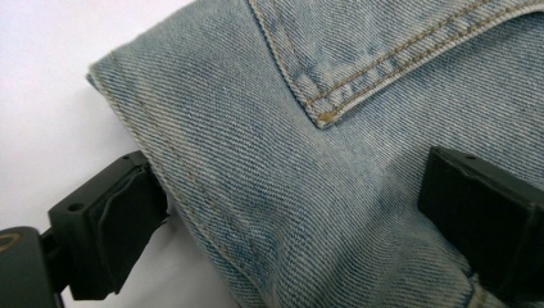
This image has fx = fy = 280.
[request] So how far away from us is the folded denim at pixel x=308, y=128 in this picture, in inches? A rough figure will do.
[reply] Around 3 inches
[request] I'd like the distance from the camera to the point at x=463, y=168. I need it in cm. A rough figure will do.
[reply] Around 7 centimetres
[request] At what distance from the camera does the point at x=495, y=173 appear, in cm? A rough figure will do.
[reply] Around 6 centimetres
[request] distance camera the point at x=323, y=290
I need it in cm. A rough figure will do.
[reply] Around 7 centimetres
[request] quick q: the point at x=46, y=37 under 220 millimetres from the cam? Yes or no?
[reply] Yes
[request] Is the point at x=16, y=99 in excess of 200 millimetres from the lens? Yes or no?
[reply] No
